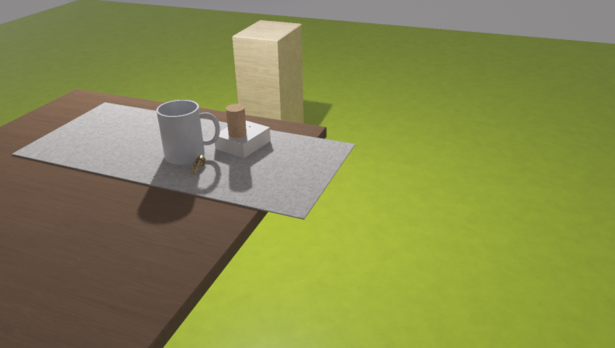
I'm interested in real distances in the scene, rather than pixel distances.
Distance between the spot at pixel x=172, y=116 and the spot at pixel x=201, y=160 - 103 millimetres
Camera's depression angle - 31 degrees
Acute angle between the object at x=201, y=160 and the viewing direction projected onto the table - 10 degrees
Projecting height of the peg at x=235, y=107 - 58 millimetres
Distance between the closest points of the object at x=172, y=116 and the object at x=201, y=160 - 8 millimetres
